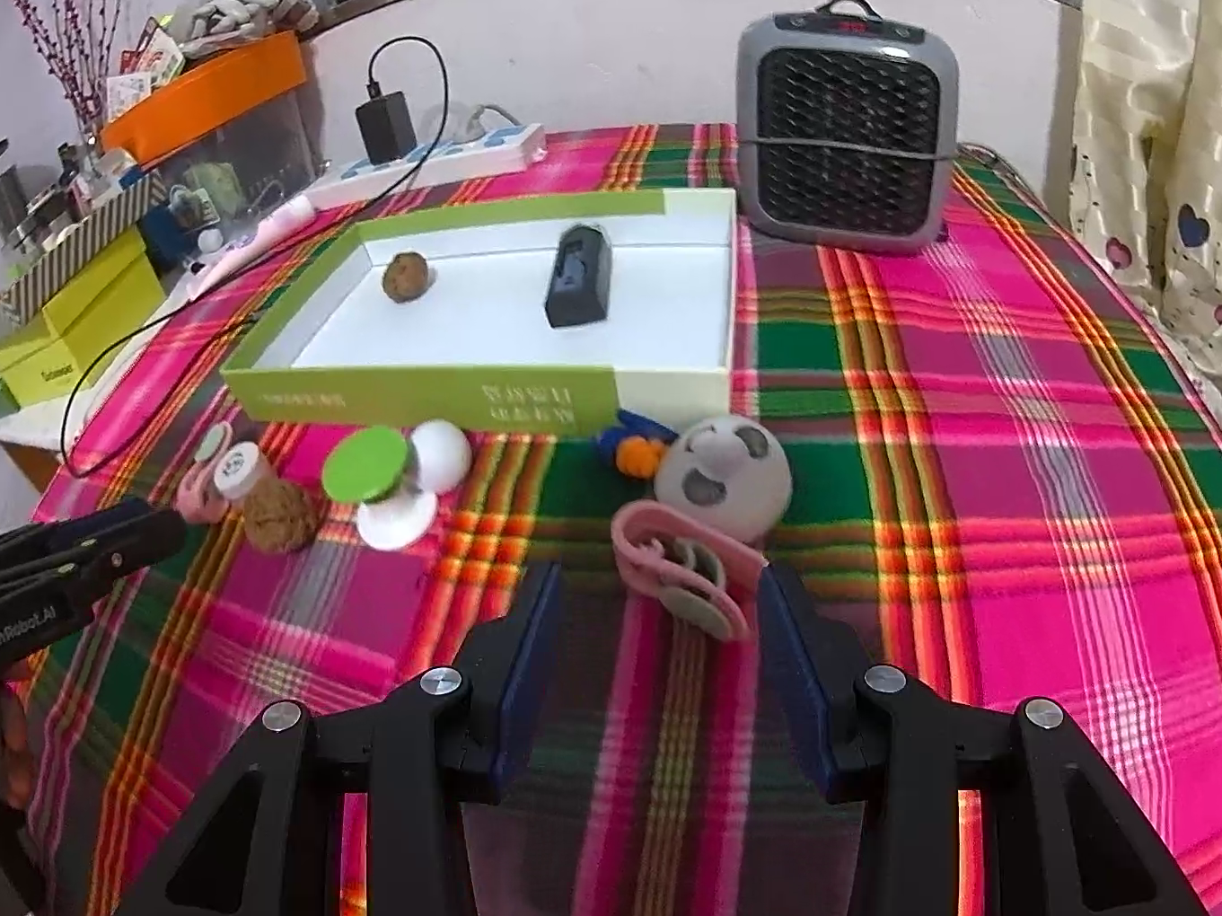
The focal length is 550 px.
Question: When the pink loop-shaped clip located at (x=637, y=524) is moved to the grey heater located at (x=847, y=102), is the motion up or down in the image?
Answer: up

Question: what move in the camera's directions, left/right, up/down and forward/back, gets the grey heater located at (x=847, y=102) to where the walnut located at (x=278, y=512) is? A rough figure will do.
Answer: left: 228 mm, down: 190 mm, back: 61 mm

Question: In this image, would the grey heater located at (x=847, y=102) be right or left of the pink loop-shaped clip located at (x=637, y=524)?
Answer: right

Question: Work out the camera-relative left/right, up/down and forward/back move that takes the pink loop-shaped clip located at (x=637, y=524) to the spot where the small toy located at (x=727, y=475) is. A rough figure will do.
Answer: right: 27 mm, up: 14 mm, forward: 6 mm

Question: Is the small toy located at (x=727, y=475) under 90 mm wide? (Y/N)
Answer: Y

